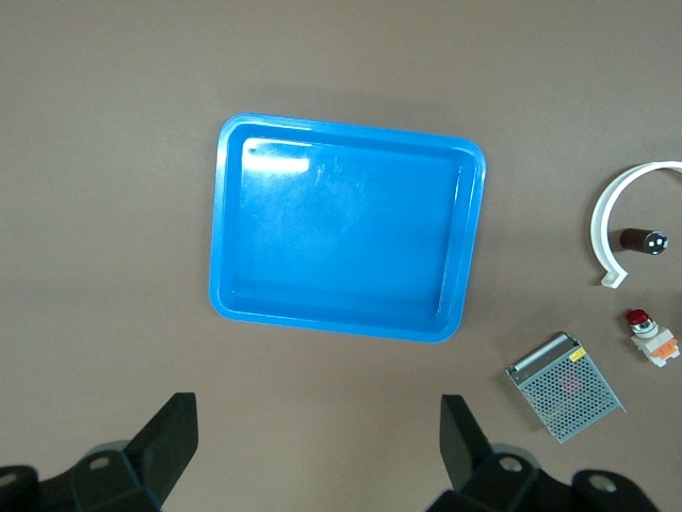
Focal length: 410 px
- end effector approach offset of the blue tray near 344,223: 39 cm
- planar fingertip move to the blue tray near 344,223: 1 cm right / 8 cm up
